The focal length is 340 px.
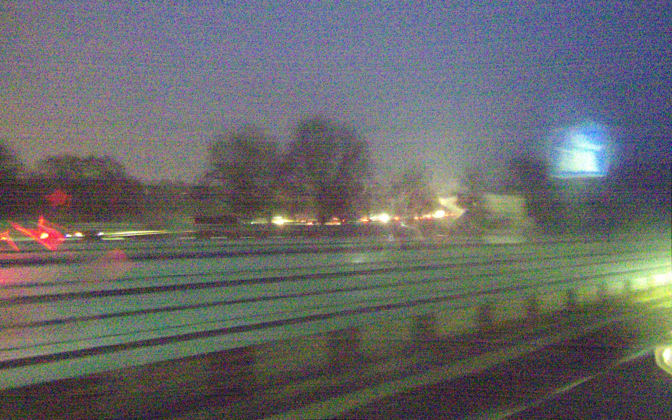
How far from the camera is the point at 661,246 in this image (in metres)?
6.72

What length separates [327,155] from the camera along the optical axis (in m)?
32.4

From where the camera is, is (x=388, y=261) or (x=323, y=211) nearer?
(x=388, y=261)

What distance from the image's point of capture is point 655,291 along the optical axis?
6139 millimetres

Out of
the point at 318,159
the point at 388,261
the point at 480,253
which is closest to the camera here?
the point at 388,261

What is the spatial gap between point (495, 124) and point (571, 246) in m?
2.45

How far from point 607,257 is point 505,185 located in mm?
3166

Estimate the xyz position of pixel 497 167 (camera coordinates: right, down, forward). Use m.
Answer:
(1.86, -0.50, 4.02)

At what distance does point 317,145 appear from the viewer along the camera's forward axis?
3204 centimetres

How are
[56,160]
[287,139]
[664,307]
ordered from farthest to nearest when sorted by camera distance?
[56,160] > [287,139] > [664,307]

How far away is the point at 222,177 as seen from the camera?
2613 centimetres

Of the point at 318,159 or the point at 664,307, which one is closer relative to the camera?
the point at 664,307

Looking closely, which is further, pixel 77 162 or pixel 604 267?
pixel 77 162

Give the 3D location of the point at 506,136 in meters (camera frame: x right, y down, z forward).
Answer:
(1.91, -0.83, 3.92)

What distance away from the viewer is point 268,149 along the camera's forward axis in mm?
29643

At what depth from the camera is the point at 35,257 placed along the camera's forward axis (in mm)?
12135

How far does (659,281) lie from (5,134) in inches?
1332

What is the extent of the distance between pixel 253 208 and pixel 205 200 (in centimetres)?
441

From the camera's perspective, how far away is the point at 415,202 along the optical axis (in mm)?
61231

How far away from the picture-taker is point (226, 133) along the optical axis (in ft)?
91.7

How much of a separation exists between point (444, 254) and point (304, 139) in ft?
98.7

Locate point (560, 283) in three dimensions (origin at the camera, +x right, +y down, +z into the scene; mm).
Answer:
(3005, 924, 4669)

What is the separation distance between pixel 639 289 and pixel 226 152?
84.9 feet
